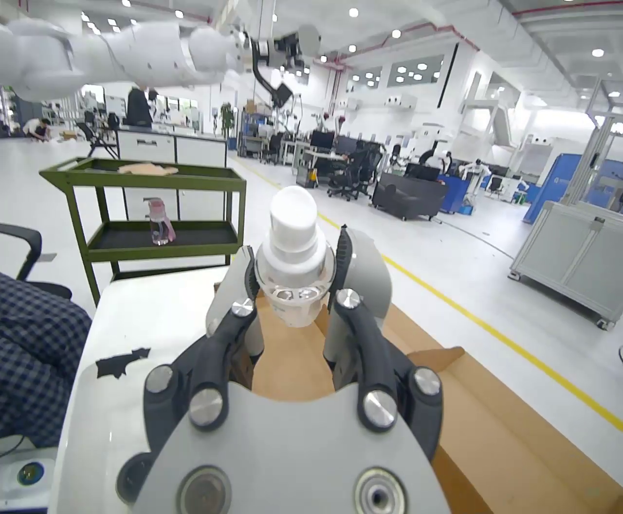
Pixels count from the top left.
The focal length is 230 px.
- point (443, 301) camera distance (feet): 5.5
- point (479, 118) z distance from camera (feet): 11.6
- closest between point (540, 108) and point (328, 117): point (540, 108)
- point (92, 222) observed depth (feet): 6.5
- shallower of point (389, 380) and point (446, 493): point (389, 380)
